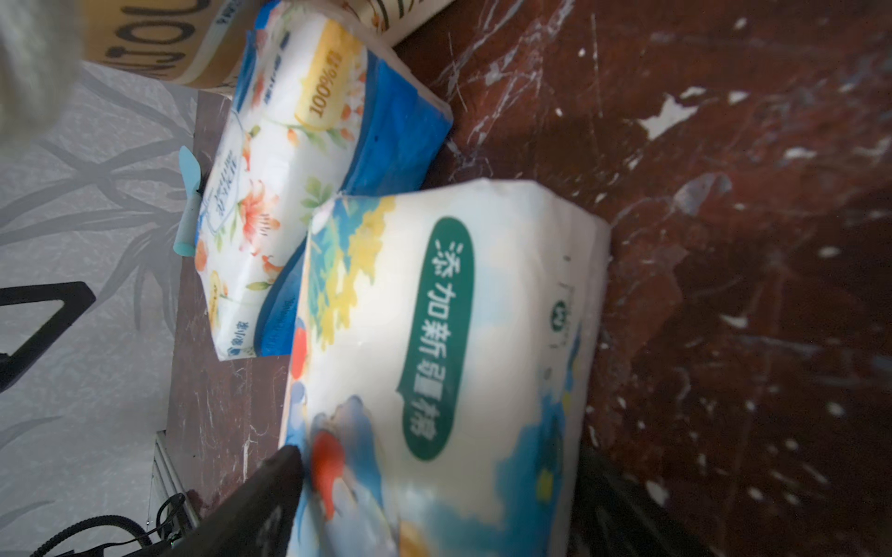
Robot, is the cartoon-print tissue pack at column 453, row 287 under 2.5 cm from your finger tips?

no

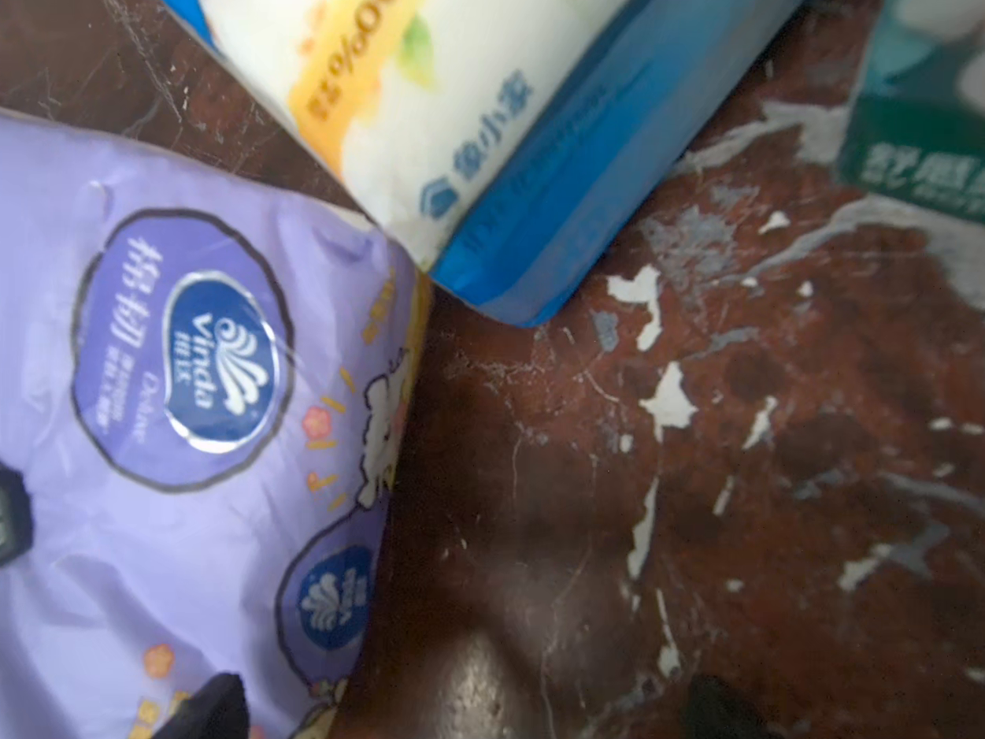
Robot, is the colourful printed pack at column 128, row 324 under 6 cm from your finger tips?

no

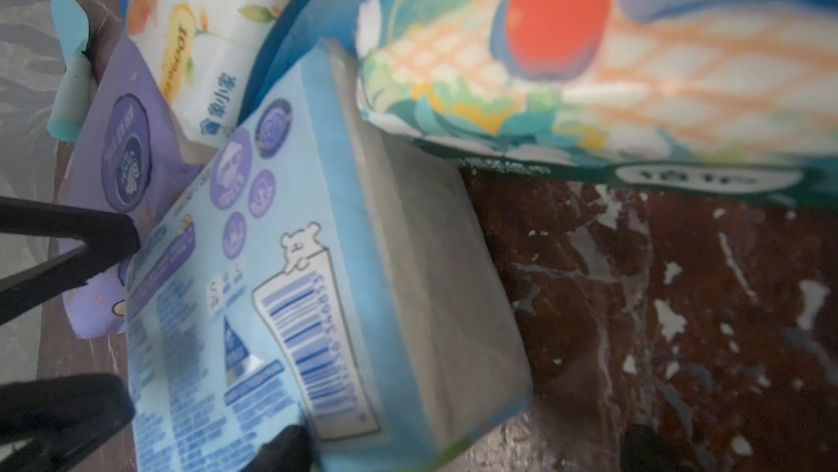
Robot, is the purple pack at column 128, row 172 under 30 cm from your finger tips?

yes

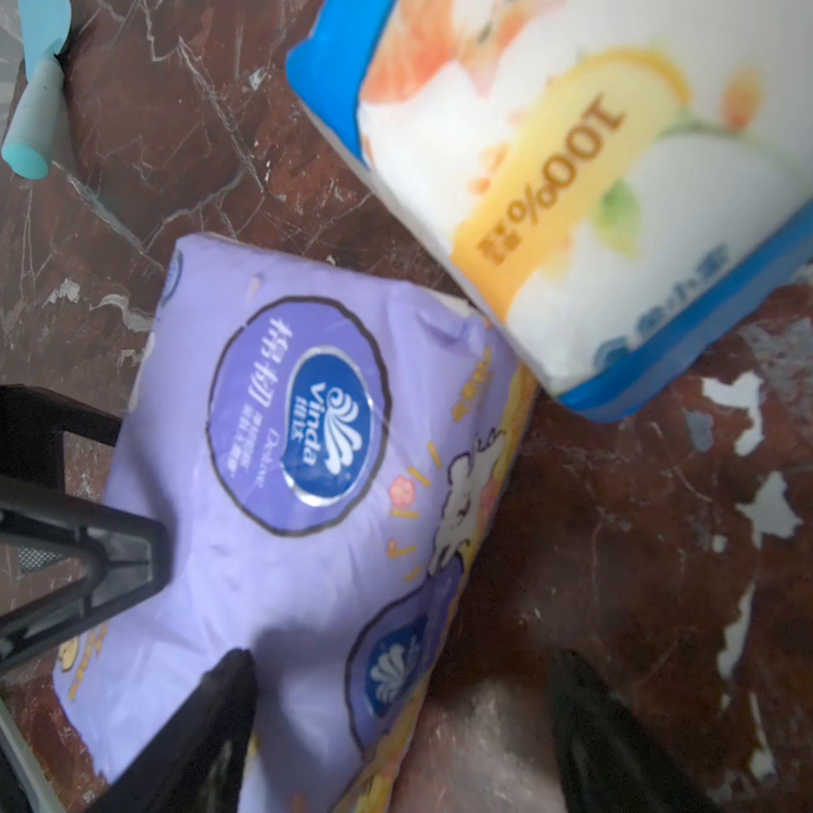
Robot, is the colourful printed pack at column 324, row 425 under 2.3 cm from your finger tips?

no

